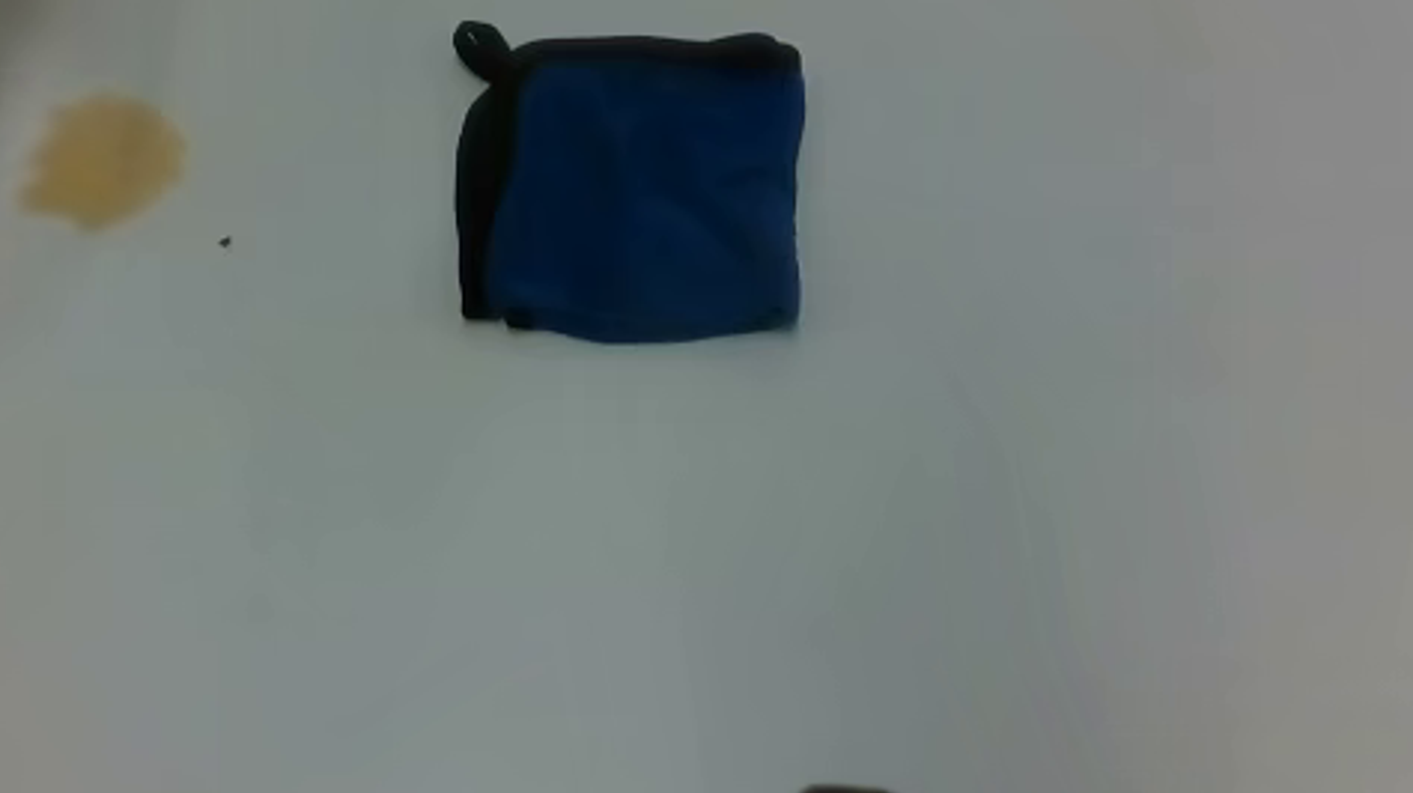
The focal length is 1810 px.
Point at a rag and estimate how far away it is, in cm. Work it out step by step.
Location: (636, 189)
Edges: (459, 179), (795, 189)
Apparent size = sqrt((795 - 459)**2 + (189 - 179)**2) = 336 px
Actual size ~ 10.8 cm
Depth = focal length * actual size / apparent size = 1810 * 10.8 / 336 = 58.2 cm
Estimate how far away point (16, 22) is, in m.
0.642
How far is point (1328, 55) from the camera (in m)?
0.608
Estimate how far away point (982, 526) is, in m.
0.524
